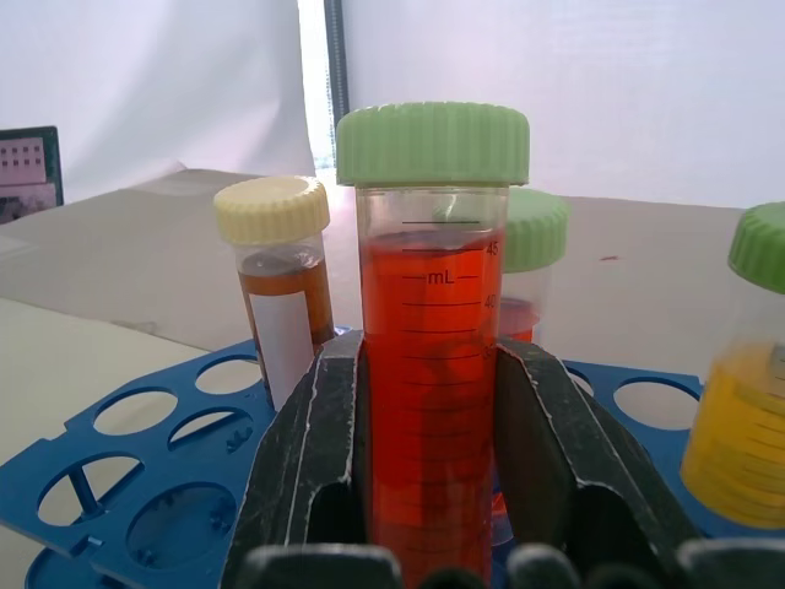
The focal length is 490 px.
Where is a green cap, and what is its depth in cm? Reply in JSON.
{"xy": [415, 141], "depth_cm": 7.1}
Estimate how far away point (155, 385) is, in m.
0.18
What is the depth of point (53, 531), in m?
0.12
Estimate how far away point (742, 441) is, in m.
0.12
